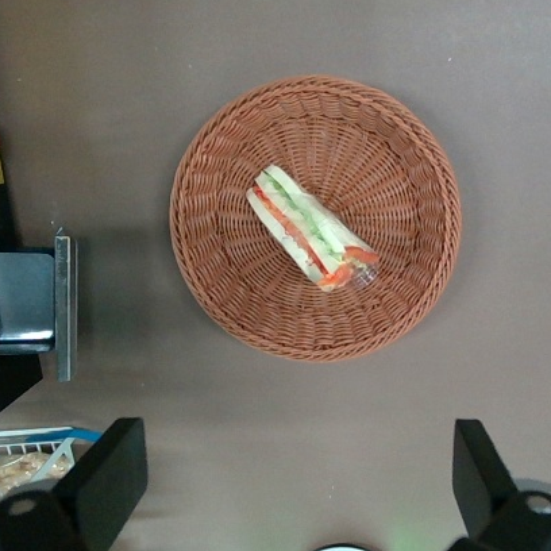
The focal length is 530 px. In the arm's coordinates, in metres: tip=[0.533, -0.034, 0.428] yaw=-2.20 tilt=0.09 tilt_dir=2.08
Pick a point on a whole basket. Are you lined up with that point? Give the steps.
Whole basket: at (353, 145)
Going straight down, the gripper lands at: (340, 228)
Error right in the picture ≈ 0.012 m
Error up in the picture ≈ 0.074 m
Picture right, in the arm's axes = (cos(yaw), sin(yaw)) = (cos(-2.20), sin(-2.20)) = (-0.589, -0.808)
Picture up, in the arm's axes = (-sin(yaw), cos(yaw)) = (0.808, -0.589)
Move = error right × picture right + error up × picture up = 0.012 × (-0.589, -0.808) + 0.074 × (0.808, -0.589) = (0.053, -0.053) m
Goal = tip + move = (0.533, -0.034) + (0.053, -0.053) = (0.586, -0.087) m
Length of the move = √(0.053² + (-0.053)²) = 0.075 m
Lined up (within 0.02 m)? 0.075 ≥ 0.02, so no
